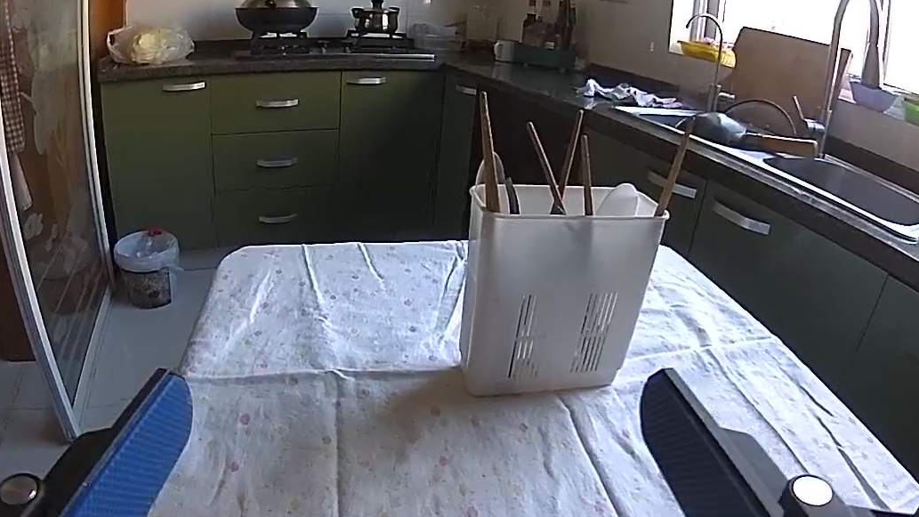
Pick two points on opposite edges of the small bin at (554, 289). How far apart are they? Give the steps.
Actual size ≈ 16.2 cm
Edges: (555, 389), (569, 188)
Size in the image = sqrt((569 - 555)^2 + (389 - 188)^2) = 201 px
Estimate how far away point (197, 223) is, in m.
1.950
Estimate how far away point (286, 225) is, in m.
2.080
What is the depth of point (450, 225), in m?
2.130
